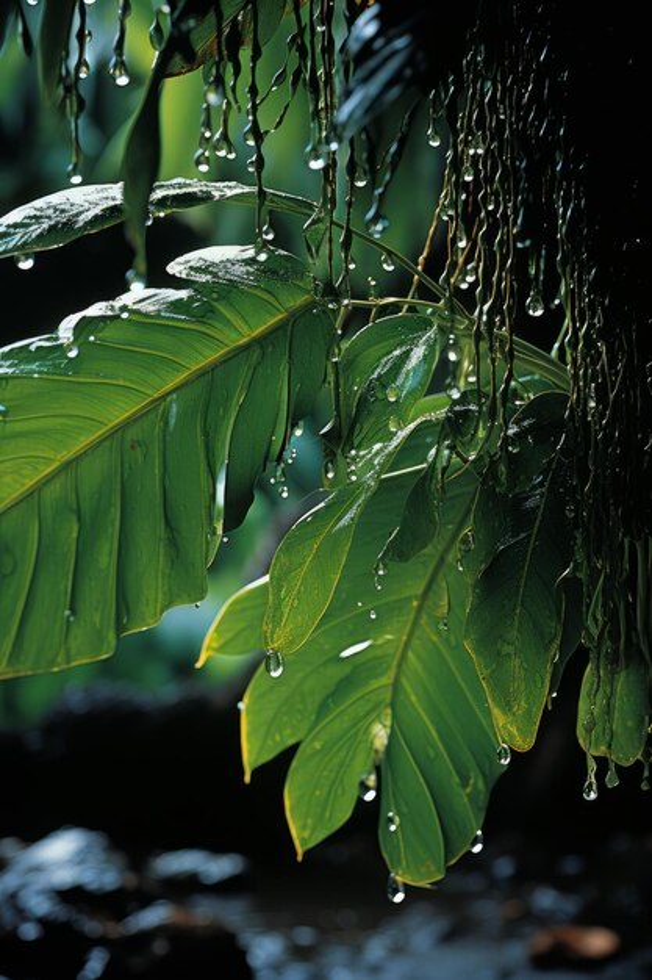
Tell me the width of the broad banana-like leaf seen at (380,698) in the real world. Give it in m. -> 0.18
